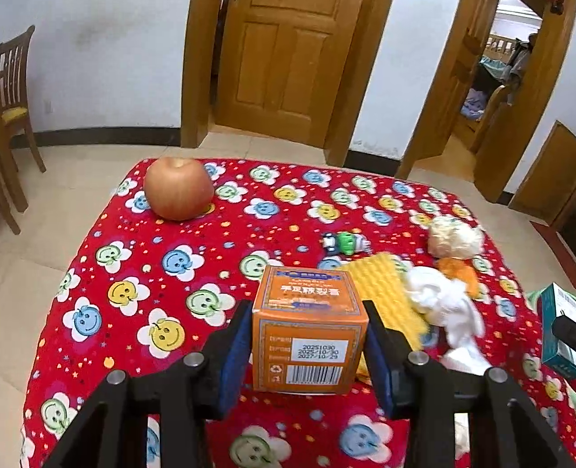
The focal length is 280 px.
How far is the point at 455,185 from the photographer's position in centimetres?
177.6

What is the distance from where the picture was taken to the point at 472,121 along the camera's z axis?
261.9 cm

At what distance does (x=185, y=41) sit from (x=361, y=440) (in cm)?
156.6

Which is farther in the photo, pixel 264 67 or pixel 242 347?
pixel 264 67

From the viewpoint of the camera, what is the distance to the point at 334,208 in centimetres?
33.5

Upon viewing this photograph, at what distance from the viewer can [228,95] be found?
1.62 m

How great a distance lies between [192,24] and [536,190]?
8.912 feet

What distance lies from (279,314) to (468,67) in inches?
93.12

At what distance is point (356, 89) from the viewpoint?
127.6cm

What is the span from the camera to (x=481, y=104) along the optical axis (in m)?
2.70

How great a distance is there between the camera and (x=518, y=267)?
1.20 meters

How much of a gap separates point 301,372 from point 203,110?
5.564 feet

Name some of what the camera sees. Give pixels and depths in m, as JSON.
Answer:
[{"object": "worktop", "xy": [134, 280], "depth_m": 0.214}]

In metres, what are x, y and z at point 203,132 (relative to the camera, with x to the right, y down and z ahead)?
(-0.540, -0.639, 1.599)

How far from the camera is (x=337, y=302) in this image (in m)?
0.10

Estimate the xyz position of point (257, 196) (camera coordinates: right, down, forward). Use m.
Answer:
(-0.037, -0.046, 0.332)

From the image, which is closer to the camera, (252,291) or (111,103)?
(252,291)

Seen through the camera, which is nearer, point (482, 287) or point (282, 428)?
point (282, 428)
